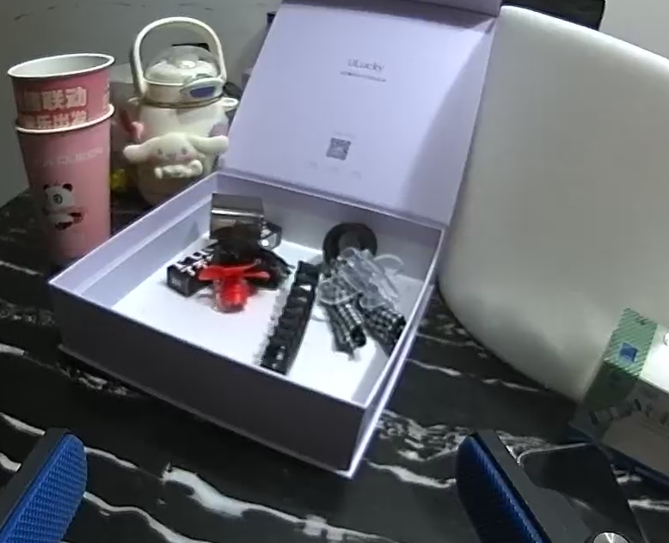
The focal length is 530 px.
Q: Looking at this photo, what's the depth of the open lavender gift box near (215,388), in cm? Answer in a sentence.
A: The range from the camera to the open lavender gift box near (215,388) is 29.5 cm.
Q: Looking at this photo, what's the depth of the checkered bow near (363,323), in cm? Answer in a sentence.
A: The range from the camera to the checkered bow near (363,323) is 39.0 cm.
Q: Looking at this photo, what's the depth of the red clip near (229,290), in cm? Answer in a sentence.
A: The range from the camera to the red clip near (229,290) is 39.5 cm.
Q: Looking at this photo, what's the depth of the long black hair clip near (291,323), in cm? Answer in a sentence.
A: The range from the camera to the long black hair clip near (291,323) is 36.2 cm.
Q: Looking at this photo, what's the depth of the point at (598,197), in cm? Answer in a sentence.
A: The range from the camera to the point at (598,197) is 31.7 cm.
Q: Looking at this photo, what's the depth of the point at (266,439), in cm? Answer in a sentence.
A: The range from the camera to the point at (266,439) is 30.1 cm.
